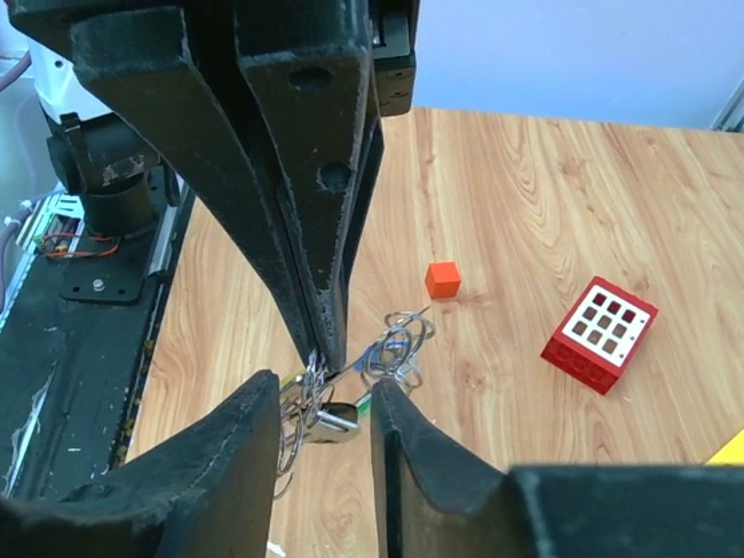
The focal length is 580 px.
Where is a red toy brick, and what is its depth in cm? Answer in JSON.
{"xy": [599, 337], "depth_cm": 49.4}
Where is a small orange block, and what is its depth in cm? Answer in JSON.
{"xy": [441, 279], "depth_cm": 53.3}
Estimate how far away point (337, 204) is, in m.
0.137
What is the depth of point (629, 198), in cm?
66.7
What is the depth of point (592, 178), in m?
0.683
